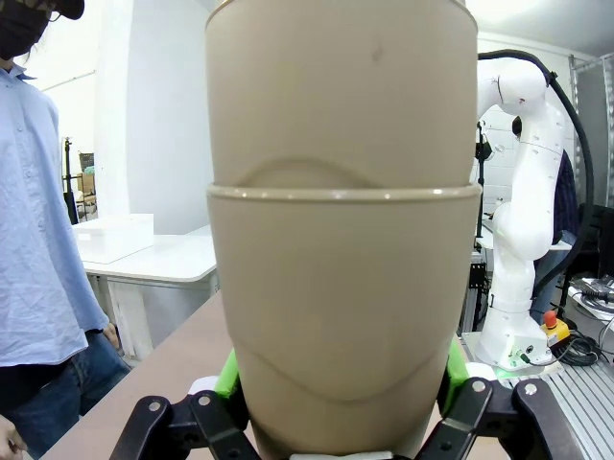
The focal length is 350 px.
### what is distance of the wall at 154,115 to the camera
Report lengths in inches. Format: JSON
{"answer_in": 79.0}

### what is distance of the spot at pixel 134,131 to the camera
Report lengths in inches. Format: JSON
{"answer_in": 71.4}

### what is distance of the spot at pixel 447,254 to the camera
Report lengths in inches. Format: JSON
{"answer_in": 2.9}

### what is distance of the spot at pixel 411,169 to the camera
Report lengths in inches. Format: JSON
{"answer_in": 2.6}

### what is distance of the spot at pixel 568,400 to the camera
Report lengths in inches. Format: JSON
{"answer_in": 21.9}

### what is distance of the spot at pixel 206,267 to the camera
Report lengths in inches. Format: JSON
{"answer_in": 47.2}

